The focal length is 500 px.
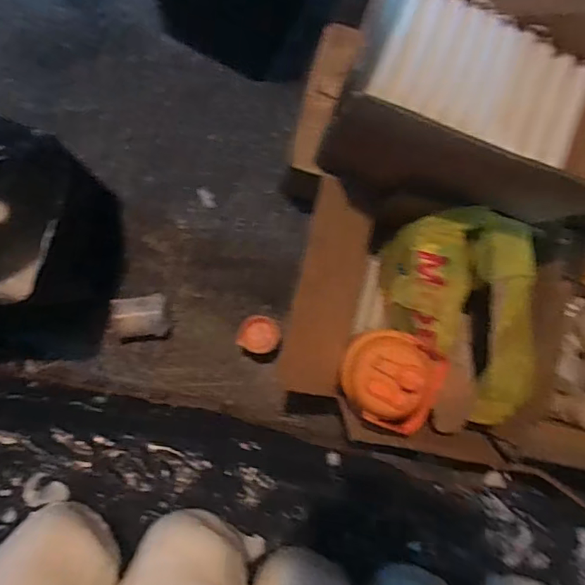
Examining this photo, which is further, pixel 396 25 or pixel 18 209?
pixel 18 209

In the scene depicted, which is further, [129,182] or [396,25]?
[129,182]

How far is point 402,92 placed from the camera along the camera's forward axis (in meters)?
0.685

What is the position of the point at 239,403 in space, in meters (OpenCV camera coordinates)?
(-0.108, 0.225, 1.016)

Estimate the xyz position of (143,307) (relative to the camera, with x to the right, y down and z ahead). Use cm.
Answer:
(-27.4, 2.7, 92.1)

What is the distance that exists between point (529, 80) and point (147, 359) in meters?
0.785

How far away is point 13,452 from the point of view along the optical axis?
299mm

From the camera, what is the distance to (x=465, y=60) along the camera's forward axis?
694 mm

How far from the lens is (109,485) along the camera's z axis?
12.17 inches

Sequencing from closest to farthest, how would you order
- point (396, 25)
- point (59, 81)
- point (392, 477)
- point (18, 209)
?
1. point (392, 477)
2. point (396, 25)
3. point (18, 209)
4. point (59, 81)

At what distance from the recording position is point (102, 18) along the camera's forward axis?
40.04 inches

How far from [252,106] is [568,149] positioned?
24.15 inches

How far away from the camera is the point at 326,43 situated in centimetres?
84.2

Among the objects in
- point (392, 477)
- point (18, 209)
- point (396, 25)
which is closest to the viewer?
point (392, 477)

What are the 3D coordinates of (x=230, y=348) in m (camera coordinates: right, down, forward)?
(-0.126, 0.113, 1.014)

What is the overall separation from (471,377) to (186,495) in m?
0.527

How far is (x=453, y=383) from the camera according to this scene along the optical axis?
73.9cm

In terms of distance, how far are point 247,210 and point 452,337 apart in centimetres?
48.9

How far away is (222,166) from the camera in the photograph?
3.459 feet

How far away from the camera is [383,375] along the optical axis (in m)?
0.628

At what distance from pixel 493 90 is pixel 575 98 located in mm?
128

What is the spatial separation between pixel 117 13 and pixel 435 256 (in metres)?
0.809
